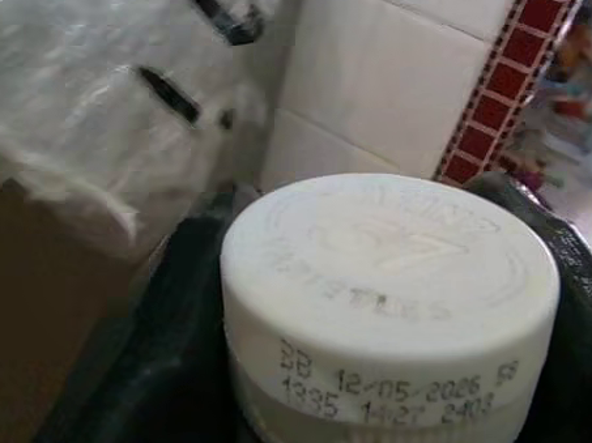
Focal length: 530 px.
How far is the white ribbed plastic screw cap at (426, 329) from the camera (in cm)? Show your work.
Real span ≈ 3.6 cm
Endpoints: (226, 329), (550, 329)
Span in the image = 550 - 226 = 324 px
Distance = focal length · real span / span in the image = 530 · 3.6 / 324 = 5.9 cm
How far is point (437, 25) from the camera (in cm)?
75.5
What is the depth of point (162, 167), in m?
0.391
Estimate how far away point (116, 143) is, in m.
0.356
